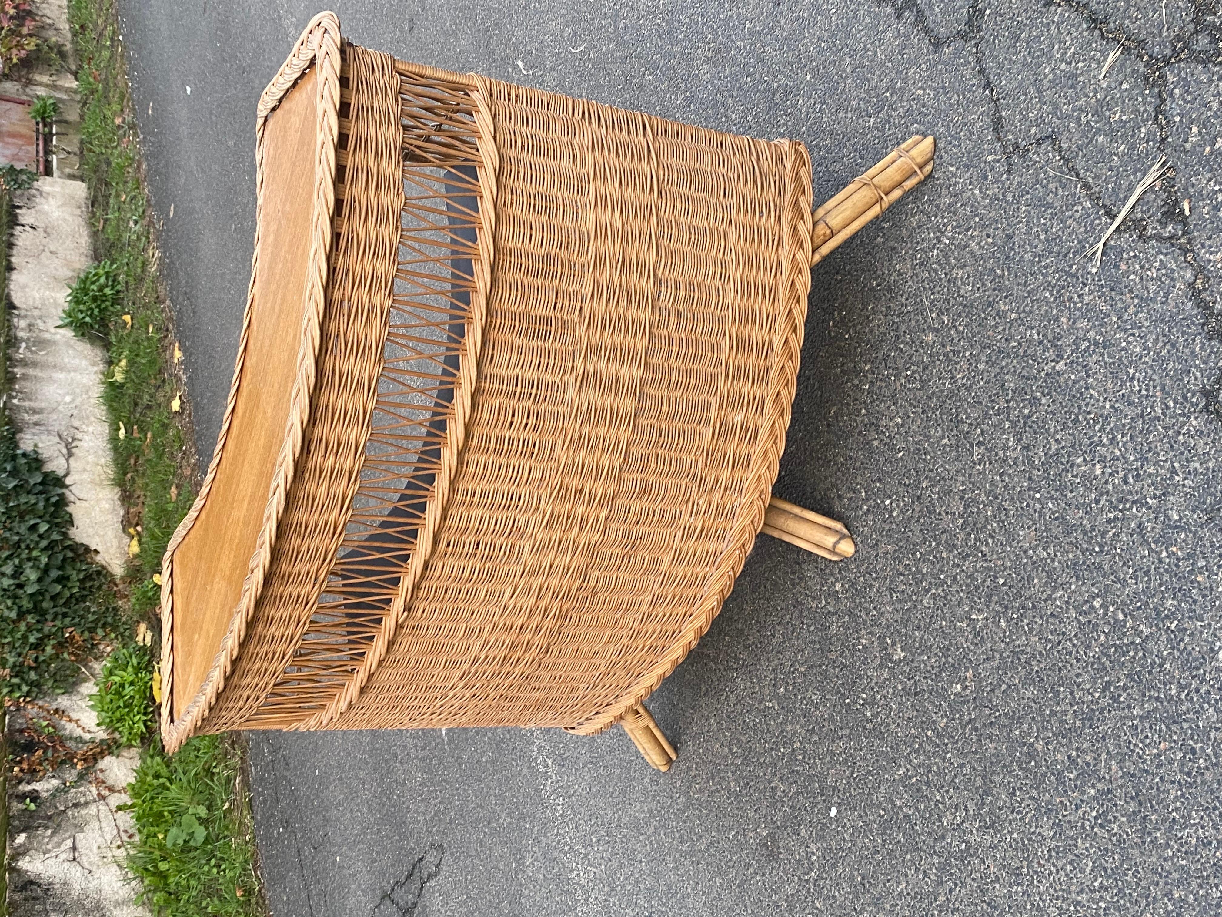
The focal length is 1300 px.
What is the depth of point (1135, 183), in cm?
203.1
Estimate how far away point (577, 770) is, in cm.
310.1
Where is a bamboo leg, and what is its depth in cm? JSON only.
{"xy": [870, 196], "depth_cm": 226.4}
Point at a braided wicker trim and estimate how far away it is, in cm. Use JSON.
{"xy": [314, 293], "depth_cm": 179.0}
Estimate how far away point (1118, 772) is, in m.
2.007
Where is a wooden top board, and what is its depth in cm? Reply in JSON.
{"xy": [255, 395], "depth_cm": 224.3}
